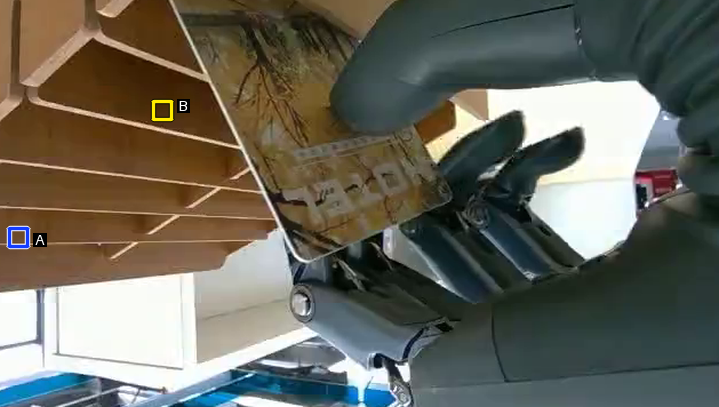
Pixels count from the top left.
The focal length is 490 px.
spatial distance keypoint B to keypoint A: 0.077 metres
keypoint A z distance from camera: 0.166 metres
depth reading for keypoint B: 0.143 metres
